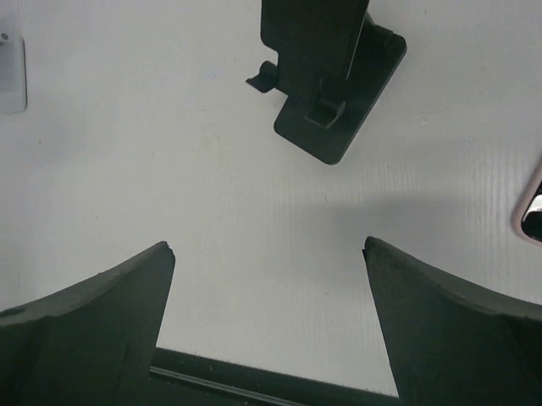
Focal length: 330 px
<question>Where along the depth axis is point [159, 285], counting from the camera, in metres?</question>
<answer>0.130</answer>
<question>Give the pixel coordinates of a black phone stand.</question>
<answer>[329, 76]</answer>
